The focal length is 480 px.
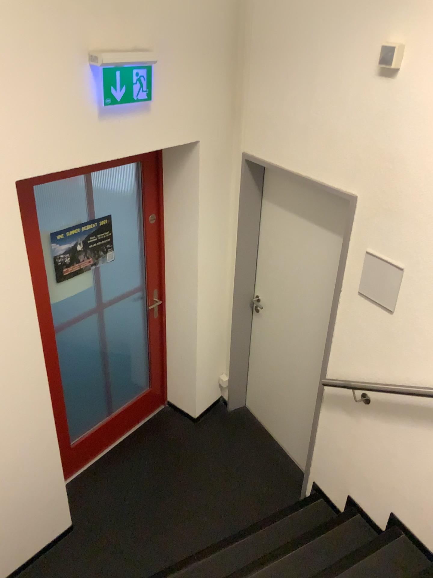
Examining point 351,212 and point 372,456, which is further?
point 372,456

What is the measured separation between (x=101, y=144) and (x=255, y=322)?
70.7 inches

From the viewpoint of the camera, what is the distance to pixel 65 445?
3.06 m

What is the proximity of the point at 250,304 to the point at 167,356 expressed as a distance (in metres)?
0.75

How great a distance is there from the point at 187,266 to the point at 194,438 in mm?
1325

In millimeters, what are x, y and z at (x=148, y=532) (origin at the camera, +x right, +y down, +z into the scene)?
(-397, 1484, 2855)

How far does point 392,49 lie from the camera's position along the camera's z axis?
6.06 ft

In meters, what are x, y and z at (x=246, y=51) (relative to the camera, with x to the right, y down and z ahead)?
(0.17, -1.27, 2.65)

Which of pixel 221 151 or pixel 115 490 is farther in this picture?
pixel 115 490

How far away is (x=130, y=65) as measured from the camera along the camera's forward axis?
2113 millimetres

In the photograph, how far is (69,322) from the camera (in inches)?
112

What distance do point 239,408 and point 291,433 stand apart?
590mm

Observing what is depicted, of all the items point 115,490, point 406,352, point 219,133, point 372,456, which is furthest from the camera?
point 115,490

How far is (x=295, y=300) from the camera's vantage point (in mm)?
3021

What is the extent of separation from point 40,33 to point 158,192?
1347 mm

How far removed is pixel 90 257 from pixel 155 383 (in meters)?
1.35

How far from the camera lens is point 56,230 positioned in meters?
2.57

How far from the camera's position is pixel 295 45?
7.64 feet

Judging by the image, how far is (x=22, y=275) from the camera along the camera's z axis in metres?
2.07

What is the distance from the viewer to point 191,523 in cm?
291

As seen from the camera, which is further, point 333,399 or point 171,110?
point 333,399

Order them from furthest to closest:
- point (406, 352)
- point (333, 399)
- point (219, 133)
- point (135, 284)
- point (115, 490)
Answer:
point (135, 284) > point (115, 490) > point (219, 133) > point (333, 399) > point (406, 352)

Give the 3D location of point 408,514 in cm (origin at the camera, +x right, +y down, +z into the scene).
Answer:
(92, 111, 230)
